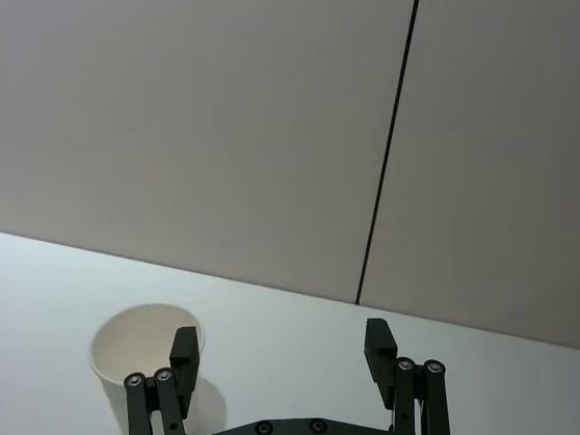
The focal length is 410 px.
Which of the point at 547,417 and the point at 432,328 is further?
the point at 432,328

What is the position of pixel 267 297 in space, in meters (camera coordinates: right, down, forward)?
(-0.029, 0.104, 0.534)

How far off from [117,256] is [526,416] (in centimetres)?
53.4

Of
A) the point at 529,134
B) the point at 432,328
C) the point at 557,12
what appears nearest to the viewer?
the point at 557,12

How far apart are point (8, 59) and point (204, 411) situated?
0.463m

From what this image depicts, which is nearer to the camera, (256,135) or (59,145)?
(256,135)

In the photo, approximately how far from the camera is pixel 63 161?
52.9cm

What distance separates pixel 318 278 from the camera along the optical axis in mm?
536

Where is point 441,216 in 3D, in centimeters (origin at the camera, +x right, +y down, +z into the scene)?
(16.5, -0.1, 45.6)

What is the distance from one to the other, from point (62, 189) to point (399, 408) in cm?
55.7

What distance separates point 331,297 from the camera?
54.6cm

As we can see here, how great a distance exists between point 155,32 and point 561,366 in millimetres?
579

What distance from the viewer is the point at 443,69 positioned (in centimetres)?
38.4

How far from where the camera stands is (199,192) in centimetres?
51.0

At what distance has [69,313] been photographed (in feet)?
1.604

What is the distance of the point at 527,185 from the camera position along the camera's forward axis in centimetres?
41.8

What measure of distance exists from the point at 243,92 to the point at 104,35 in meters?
0.167

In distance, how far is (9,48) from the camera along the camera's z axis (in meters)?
0.463

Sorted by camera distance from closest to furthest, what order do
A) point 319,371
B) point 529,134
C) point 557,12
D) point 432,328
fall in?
point 557,12 < point 529,134 < point 319,371 < point 432,328

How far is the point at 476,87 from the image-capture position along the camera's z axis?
38.5 cm

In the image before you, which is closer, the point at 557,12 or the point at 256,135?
the point at 557,12

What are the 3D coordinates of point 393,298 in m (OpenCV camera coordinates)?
(0.131, 0.103, 0.526)

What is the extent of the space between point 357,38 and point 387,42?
28mm
